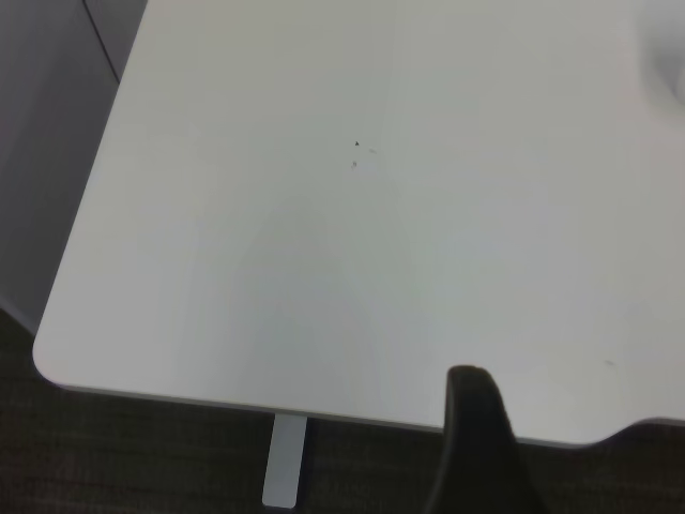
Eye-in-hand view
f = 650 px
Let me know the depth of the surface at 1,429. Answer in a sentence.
In camera coordinates, the surface at 1,429 has a depth of 143.1 cm.
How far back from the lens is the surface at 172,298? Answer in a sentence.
The photo places the surface at 172,298 at a depth of 51.1 cm.
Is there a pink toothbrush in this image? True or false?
false
